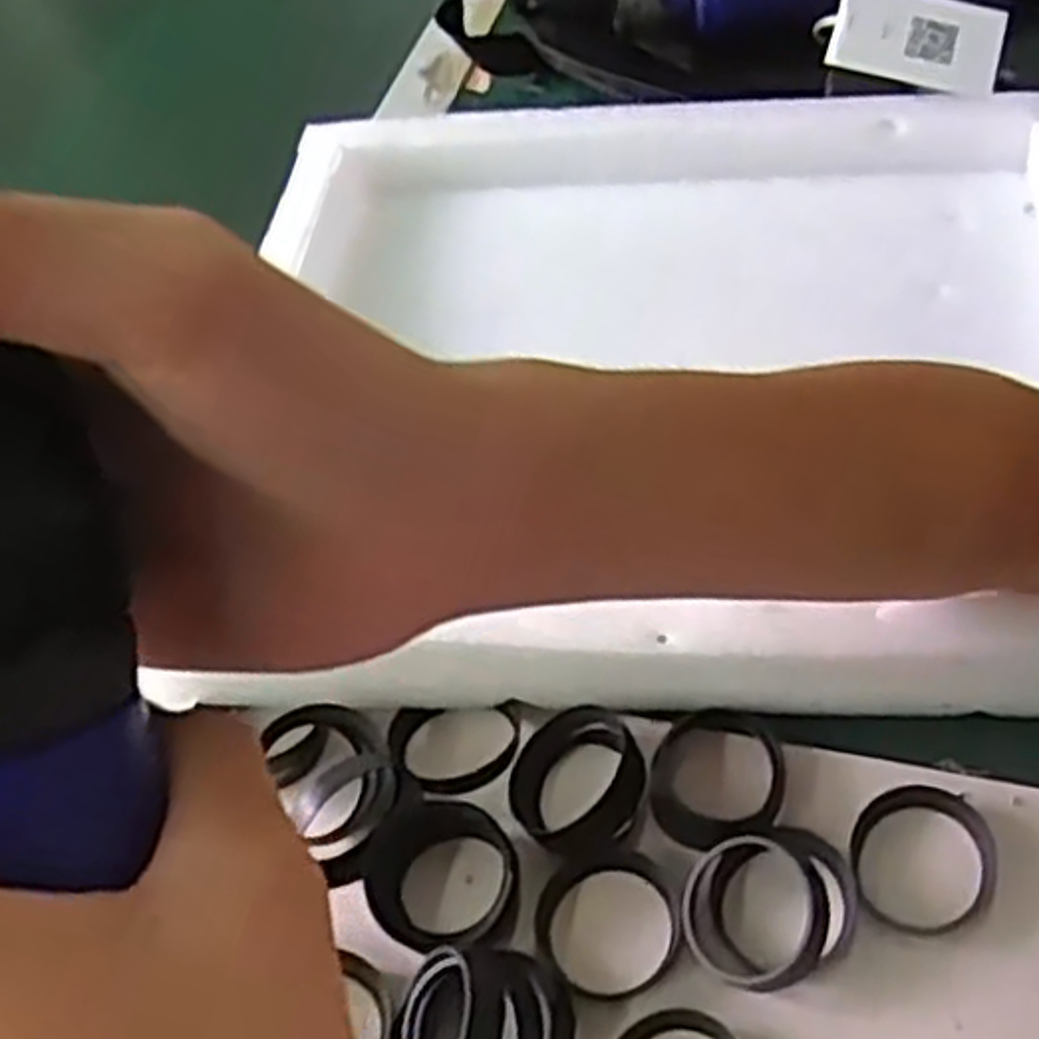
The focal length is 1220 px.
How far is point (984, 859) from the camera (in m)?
0.38
